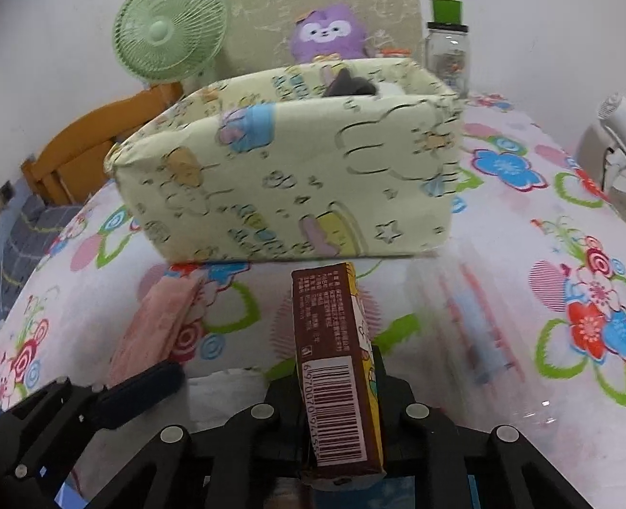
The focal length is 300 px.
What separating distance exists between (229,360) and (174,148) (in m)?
0.112

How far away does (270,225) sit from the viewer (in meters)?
0.164

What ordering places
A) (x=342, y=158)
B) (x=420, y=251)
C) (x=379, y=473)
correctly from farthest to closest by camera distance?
(x=420, y=251)
(x=342, y=158)
(x=379, y=473)

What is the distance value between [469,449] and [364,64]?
0.268 m

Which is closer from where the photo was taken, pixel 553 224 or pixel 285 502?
pixel 285 502

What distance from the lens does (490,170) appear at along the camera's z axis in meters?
0.235

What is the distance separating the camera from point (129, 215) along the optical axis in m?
0.296

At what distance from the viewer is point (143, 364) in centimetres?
14.0

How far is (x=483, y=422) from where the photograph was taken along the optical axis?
8.9 cm

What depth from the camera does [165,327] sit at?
0.156 m

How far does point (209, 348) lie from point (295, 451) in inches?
4.10

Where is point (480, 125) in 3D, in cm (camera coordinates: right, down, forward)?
(21.5, -17.7, 32.0)

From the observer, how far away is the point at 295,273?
107 mm

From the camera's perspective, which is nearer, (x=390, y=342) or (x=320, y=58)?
(x=390, y=342)

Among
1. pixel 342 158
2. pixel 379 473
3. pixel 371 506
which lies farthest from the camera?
pixel 342 158

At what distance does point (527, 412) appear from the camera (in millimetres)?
79

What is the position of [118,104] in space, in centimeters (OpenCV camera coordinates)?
(-54.1, -42.2, 60.8)

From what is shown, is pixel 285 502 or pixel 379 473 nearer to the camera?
pixel 379 473

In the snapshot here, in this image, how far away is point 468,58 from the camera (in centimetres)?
36.9

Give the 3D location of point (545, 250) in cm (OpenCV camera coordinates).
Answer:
(15.8, -0.7, 15.7)

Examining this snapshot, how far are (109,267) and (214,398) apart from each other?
7.78 inches

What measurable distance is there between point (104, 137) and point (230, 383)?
928 mm
